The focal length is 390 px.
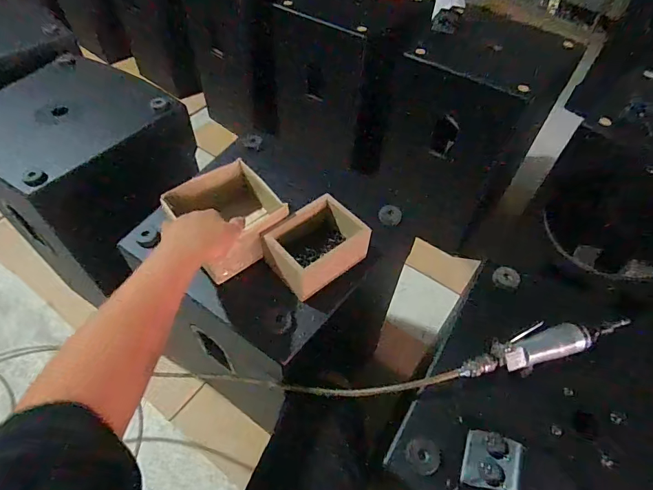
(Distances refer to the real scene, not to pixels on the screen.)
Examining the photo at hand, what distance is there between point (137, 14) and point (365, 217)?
1.36 m

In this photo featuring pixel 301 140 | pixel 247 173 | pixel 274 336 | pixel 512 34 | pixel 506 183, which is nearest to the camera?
pixel 274 336

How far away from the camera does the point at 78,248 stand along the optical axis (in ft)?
2.88

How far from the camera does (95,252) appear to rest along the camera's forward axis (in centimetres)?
91.1

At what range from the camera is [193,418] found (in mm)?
1109

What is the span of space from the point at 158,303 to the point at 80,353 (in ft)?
0.28

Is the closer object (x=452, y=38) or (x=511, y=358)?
(x=511, y=358)

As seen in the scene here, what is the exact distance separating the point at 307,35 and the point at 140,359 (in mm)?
1223

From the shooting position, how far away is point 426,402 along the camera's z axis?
1.693 feet

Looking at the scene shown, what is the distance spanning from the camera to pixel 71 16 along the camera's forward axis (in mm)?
1867

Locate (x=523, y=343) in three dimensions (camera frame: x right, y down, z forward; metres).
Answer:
(0.268, 0.134, 0.543)

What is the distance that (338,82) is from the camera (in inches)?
51.77

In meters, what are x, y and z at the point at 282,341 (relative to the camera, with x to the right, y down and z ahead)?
(-0.067, 0.144, 0.585)

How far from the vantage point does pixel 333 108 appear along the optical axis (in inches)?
53.33

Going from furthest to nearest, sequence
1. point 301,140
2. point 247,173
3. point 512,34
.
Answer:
point 301,140 > point 512,34 > point 247,173

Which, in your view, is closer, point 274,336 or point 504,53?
point 274,336

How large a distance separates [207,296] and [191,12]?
144.4 centimetres

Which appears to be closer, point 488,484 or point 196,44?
point 488,484

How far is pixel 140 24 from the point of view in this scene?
1741 mm

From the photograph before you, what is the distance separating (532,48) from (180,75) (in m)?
1.43

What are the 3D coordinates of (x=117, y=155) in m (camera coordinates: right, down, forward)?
(-0.467, -0.200, 0.862)

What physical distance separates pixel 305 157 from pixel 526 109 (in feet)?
2.38

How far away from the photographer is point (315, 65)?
1.33 m
